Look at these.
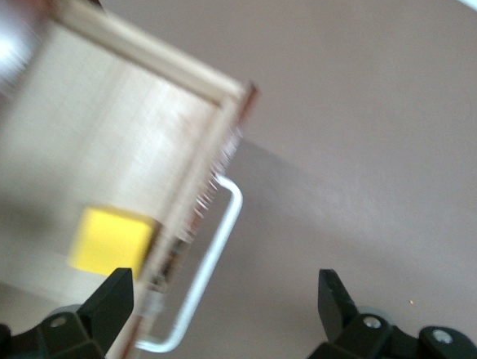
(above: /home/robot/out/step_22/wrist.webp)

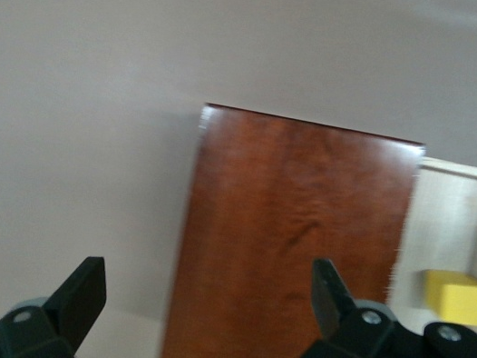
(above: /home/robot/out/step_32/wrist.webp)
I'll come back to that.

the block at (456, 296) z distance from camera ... 16.6 inches
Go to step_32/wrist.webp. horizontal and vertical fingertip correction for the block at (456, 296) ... 11.1 inches to the right; 5.7 inches down
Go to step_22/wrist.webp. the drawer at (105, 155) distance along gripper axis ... 5.5 inches
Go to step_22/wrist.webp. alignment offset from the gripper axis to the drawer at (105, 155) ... 4.8 inches to the left; 2.4 inches up
